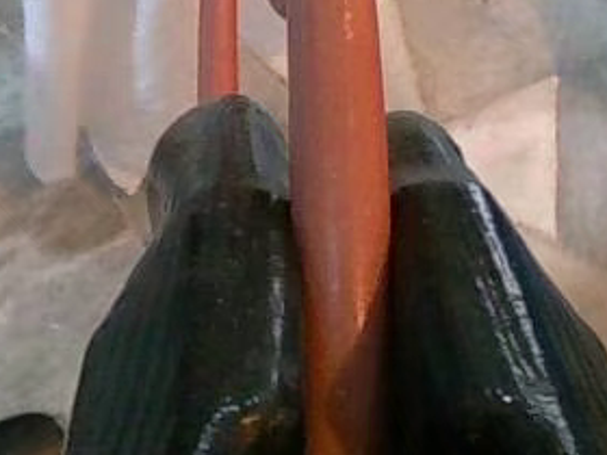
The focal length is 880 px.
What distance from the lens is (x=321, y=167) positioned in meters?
0.071

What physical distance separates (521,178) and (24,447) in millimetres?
506

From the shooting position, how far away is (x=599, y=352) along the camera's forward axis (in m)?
0.064

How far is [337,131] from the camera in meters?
0.072

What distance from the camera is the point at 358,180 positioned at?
71mm

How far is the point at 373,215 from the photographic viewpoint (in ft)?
0.231

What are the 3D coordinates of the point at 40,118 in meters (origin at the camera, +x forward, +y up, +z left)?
(0.651, 0.082, 0.199)

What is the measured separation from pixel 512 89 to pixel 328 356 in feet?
2.782

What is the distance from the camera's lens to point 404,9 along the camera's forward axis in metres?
0.879

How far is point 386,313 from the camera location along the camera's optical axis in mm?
68

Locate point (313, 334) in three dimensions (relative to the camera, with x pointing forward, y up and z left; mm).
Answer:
(67, -8, -1)

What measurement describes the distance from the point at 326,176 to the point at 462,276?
0.045 feet

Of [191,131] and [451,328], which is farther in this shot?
[191,131]

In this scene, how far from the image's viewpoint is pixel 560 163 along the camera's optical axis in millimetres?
868

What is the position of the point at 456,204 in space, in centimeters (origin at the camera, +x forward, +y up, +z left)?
(7.1, 0.2, -1.2)

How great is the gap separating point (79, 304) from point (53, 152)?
148 mm

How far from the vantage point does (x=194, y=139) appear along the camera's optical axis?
0.266 feet

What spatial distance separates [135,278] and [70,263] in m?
0.739
